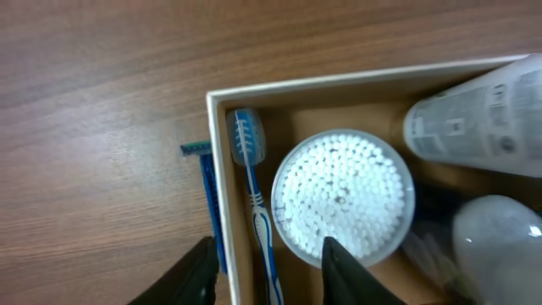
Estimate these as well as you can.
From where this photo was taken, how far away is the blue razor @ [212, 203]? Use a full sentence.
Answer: The scene depth at the blue razor @ [212, 203] is 231 mm.
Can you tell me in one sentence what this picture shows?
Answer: A dark gripper hovers over an open box with white edges holding a long blue-handled item, a round disc with a bumpy white surface and some pale containers, with another blue-handled item lying just outside it.
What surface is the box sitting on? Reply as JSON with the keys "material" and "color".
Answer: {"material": "wood", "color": "brown"}
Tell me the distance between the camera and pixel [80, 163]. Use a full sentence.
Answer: The camera is separated from pixel [80, 163] by 241 mm.
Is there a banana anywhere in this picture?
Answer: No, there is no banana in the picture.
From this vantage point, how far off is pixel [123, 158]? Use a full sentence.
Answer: The camera is separated from pixel [123, 158] by 241 mm.
